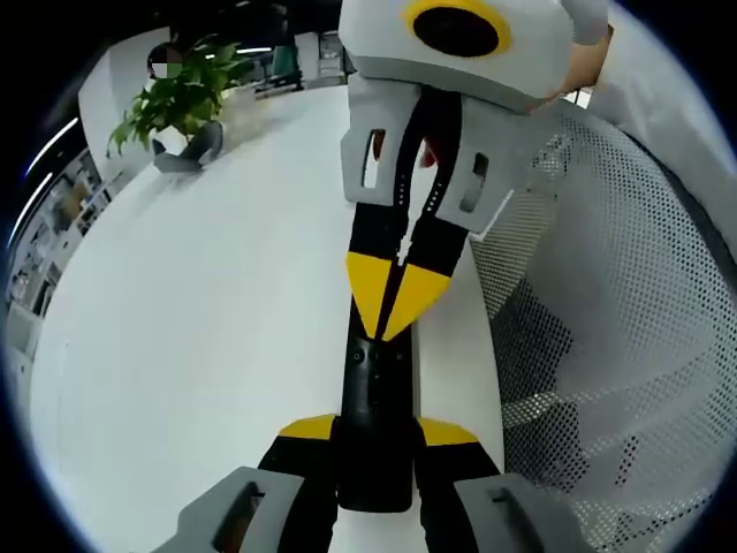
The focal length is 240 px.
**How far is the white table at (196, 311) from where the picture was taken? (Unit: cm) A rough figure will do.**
16 cm.

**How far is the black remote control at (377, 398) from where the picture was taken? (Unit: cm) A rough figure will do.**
12 cm.

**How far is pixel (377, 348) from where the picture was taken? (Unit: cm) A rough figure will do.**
14 cm.

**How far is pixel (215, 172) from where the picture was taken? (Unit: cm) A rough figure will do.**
32 cm.

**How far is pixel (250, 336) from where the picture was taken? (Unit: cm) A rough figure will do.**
15 cm.

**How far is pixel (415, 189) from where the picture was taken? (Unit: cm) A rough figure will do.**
25 cm.

